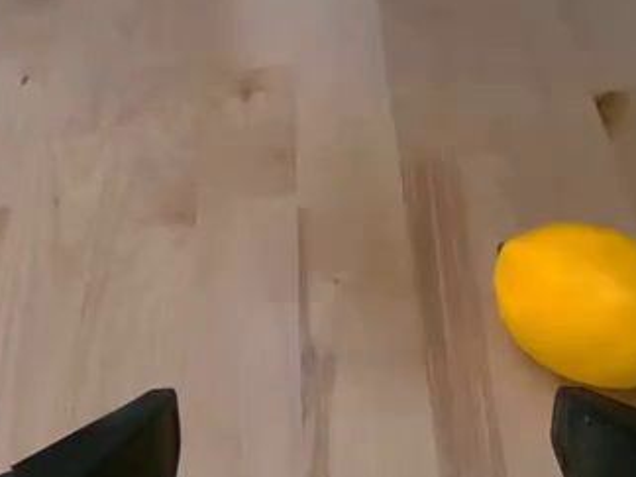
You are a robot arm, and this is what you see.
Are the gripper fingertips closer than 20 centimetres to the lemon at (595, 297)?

Yes.

